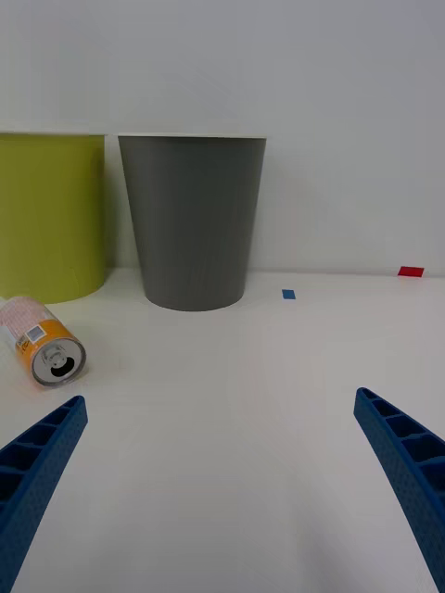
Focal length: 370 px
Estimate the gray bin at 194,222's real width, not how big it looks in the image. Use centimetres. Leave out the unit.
16.8
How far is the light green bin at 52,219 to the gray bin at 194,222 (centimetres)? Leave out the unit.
18.9
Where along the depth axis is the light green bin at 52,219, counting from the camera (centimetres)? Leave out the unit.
47.4
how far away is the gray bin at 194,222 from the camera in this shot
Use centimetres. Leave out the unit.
45.3
